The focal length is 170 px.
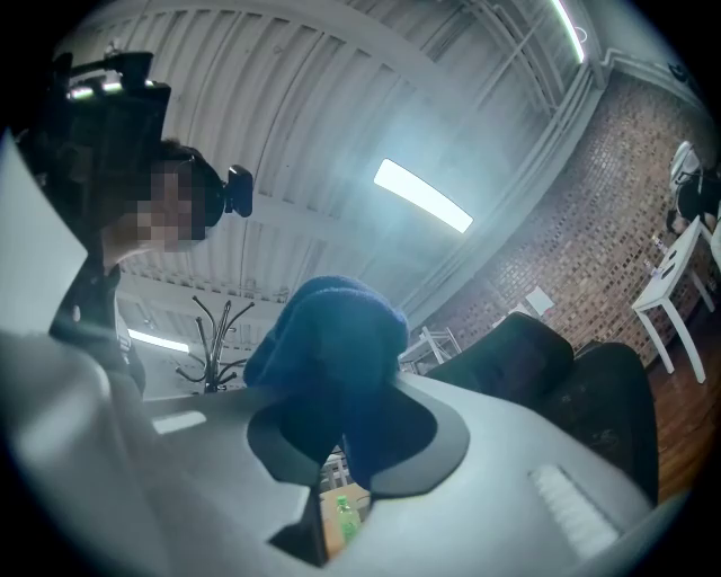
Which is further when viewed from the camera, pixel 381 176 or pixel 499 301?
pixel 499 301

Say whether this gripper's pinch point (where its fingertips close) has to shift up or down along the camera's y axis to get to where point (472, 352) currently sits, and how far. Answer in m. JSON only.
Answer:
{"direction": "down", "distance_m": 0.105}

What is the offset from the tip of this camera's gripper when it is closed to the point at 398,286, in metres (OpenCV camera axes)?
(0.648, -0.047, 2.903)

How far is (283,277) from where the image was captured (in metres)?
2.23

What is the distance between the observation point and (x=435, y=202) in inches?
50.17

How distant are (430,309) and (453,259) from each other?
0.96 meters

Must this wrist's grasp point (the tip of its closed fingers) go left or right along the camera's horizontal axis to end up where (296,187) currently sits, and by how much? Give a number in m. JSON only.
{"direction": "left", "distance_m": 0.630}

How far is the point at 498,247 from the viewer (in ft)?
6.28

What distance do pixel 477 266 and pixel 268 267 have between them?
2864mm

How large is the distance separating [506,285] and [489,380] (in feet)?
7.19

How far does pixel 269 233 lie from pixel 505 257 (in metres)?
2.95

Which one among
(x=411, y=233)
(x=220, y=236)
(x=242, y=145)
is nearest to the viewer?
(x=242, y=145)

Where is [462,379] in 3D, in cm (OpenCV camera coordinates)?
(23.4, 21.8, 33.7)

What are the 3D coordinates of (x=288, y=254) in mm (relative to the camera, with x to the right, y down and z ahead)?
(-912, -401, 1992)

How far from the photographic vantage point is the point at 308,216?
155.4 centimetres

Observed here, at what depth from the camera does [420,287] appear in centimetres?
248.5

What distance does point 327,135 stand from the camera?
1.18m

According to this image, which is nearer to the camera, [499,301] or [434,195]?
[434,195]

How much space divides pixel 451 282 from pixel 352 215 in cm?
180.2

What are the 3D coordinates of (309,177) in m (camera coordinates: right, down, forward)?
(-0.507, -1.037, 1.418)

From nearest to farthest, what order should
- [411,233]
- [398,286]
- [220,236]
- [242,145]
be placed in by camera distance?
[242,145], [220,236], [411,233], [398,286]

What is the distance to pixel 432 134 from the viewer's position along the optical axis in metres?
1.29

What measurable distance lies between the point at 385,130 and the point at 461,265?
6.731 feet

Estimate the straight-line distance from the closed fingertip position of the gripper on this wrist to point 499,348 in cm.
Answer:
35.7

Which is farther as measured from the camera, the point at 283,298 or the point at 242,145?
the point at 283,298

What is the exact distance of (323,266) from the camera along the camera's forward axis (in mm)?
2275

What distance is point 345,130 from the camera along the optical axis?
117.2cm
